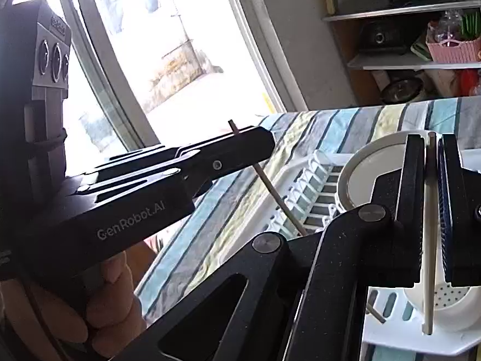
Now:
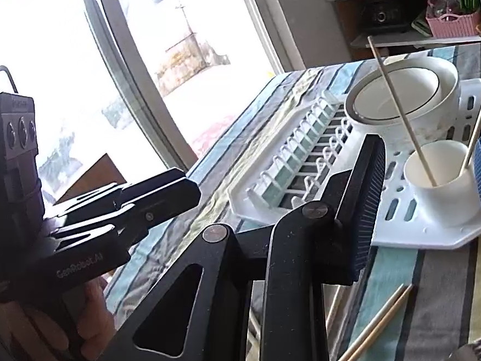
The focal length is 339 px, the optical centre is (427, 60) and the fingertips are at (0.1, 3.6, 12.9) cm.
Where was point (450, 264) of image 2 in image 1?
out of view
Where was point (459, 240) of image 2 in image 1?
[460, 349]
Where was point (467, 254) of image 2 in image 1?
[466, 358]
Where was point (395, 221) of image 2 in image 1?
[393, 319]
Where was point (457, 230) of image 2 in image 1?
[457, 336]
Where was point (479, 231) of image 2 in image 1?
[480, 340]
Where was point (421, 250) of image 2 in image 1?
[419, 353]
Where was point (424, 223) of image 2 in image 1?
[423, 325]
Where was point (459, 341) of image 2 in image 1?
out of view
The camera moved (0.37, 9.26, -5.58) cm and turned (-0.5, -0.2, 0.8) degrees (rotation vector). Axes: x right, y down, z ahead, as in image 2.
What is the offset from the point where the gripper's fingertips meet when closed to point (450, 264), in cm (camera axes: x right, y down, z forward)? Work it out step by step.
Same point in image 1: out of view, so can't triangulate
Depth by eye ≈ 27.8 cm
Right of the camera ≈ 2.2 cm
Down from the camera ≈ 19.3 cm
From the fingertips = (right, down, depth) − fingertips = (2.2, 19.3, 27.8) − (0.1, 3.6, 12.9) = (2.1, 15.7, 14.9) cm
Would the fingertips close on that exact spot? no
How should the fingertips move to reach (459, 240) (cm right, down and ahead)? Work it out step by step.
Same point in image 1: (460, 349)
Lens distortion: too large to triangulate
Depth by eye ≈ 27.8 cm
Right of the camera ≈ 3.0 cm
Down from the camera ≈ 16.5 cm
From the fingertips = (right, down, depth) − fingertips = (3.0, 16.5, 27.8) − (0.1, 3.6, 12.9) = (2.9, 12.9, 14.9) cm
Would the fingertips close on that exact spot? no
